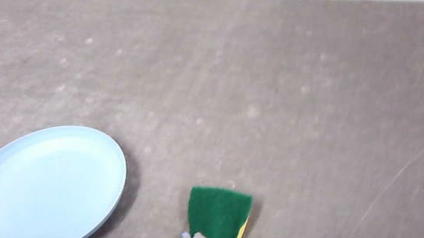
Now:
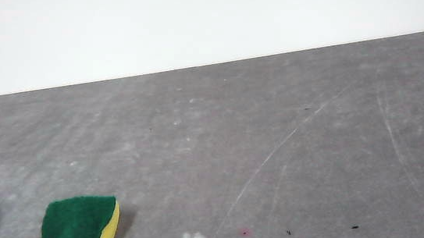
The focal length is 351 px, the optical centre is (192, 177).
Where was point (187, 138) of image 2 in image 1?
[316, 117]
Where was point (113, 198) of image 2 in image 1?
[250, 198]
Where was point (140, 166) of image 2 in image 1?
[265, 144]
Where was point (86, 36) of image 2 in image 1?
out of view
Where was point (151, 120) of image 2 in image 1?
[277, 79]
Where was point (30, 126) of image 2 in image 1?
[151, 52]
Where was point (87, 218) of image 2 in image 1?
[229, 215]
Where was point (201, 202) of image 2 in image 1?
[326, 211]
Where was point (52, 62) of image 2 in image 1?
out of view
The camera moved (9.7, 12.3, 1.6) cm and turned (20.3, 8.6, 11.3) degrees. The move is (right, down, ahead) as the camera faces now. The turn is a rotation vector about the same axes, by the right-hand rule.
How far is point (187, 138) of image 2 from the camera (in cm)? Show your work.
Same point in image 1: (316, 117)
Lens distortion: small
With the camera's turn undone = (316, 117) rotated by (-20.3, -8.6, -11.3) degrees = (257, 225)
Disparity in y = 225 - 138 = 87 px
Pixels from centre = 225 - 177 = 48 px
Depth = (focal length · move down - pixels from centre · move ahead) / disparity = (351 · 12.3 - 48 · 1.6) / 87 = (4317.3 - 76.8) / 87 = 4240.5 / 87 = 48.7 cm
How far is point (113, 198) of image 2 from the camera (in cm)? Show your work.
Same point in image 1: (250, 198)
Lens distortion: small
With the camera's turn undone = (250, 198) rotated by (-20.3, -8.6, -11.3) degrees = (215, 321)
Disparity in y = 321 - 198 = 123 px
Pixels from centre = 321 - 177 = 144 px
Depth = (focal length · move down - pixels from centre · move ahead) / disparity = (351 · 12.3 - 144 · 1.6) / 123 = (4317.3 - 230.4) / 123 = 4086.9 / 123 = 33.2 cm
